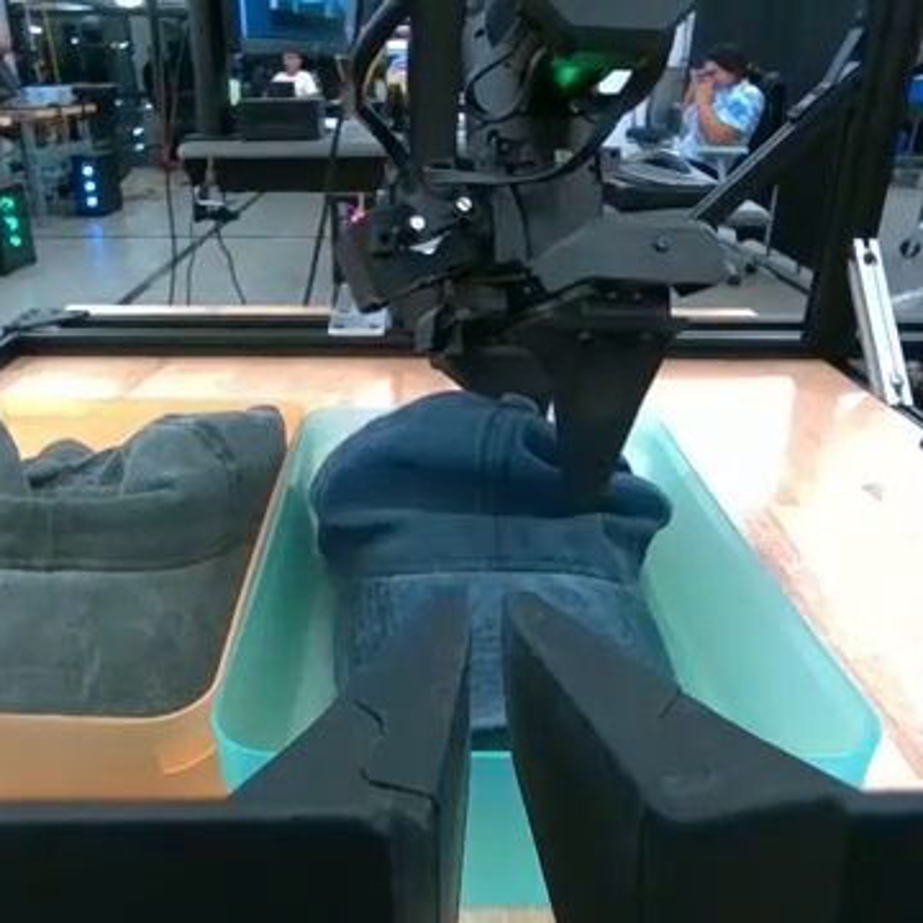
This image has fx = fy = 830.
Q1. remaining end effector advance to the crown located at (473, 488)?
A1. About 9.2 inches.

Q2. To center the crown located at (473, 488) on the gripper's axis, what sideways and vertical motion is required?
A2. Right 0.8 inches and down 2.8 inches.

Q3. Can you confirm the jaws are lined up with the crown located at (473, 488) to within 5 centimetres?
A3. no

